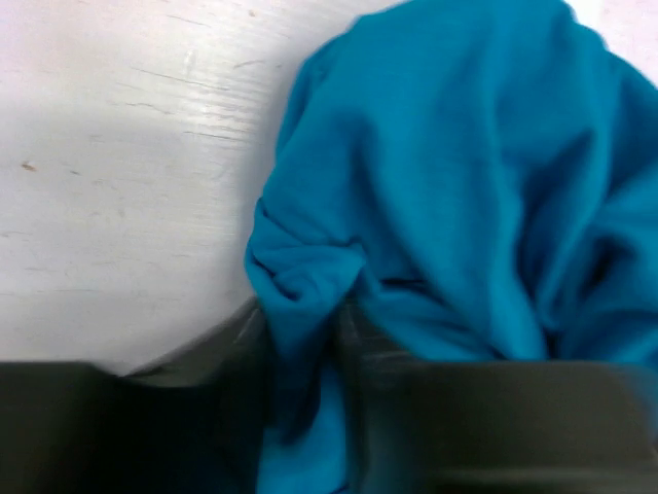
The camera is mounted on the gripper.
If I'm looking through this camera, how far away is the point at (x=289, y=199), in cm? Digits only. 12.5
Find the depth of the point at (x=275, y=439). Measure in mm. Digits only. 132
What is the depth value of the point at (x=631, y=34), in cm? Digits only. 19.4
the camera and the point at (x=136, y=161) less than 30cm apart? yep
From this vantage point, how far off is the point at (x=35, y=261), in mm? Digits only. 132
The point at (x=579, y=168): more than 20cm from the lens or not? nope
